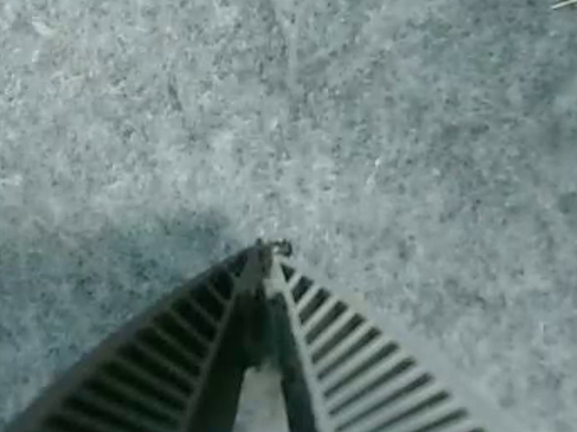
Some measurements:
Depth reading at the spot at column 540, row 14? Reply in plain English.
It's 5 inches away.
Depth reading at the spot at column 78, row 259? Reply in plain English.
It's 6 inches away.
Depth reading at the spot at column 105, row 153? Reply in plain English.
It's 6 inches away.
Depth reading at the spot at column 253, row 293? Reply in plain English.
It's 5 inches away.
Depth reading at the spot at column 301, row 96? Reply in plain English.
It's 5 inches away.
Depth reading at the spot at column 414, row 214? Reply in plain English.
It's 5 inches away.
Quick one: depth of the spot at column 253, row 263? Reply in plain English.
I'd say 5 inches.
